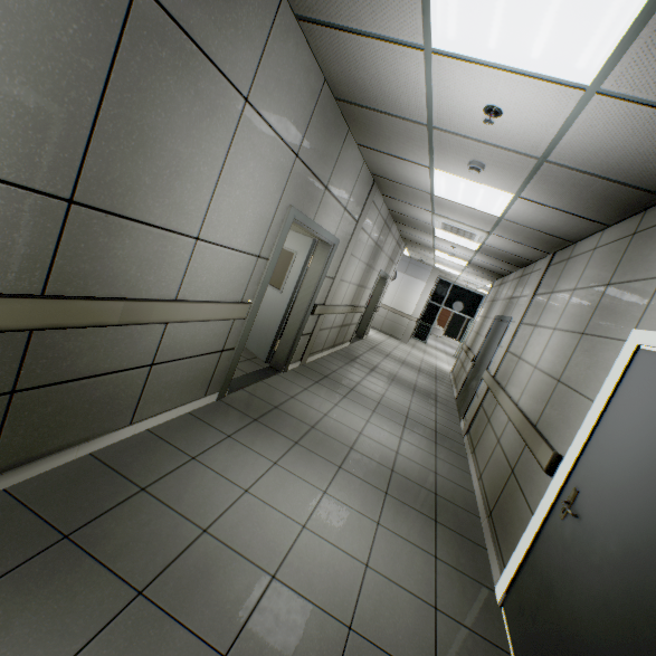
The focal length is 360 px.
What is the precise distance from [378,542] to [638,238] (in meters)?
3.30

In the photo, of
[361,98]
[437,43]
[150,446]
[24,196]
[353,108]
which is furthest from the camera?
[353,108]

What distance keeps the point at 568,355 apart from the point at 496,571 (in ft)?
6.47

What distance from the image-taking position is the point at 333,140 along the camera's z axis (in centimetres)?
380

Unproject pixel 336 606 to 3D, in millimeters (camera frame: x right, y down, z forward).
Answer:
(57, 1609, 2125)

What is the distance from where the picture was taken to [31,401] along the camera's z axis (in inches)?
77.9

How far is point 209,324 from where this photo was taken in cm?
319

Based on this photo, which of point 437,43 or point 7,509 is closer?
point 7,509

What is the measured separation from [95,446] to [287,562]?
1.52 metres

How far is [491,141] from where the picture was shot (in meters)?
2.96

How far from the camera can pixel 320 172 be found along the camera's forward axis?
3.85m

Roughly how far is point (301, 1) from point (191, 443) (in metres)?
3.31

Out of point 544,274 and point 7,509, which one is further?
point 544,274

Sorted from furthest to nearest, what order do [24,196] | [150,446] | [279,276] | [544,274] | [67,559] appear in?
[279,276] > [544,274] > [150,446] > [67,559] > [24,196]

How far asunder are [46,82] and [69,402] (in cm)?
168

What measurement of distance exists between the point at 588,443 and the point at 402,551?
1558 mm

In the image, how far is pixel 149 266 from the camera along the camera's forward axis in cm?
229

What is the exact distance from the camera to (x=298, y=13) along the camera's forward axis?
240 cm

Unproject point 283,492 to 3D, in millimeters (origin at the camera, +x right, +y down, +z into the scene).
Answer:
(-348, 1299, 2898)

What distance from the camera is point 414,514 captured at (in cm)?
330

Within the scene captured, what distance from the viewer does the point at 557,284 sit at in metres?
4.62

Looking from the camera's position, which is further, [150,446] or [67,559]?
[150,446]

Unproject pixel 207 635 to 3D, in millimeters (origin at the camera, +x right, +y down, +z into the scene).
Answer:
(-557, 1427, 1731)
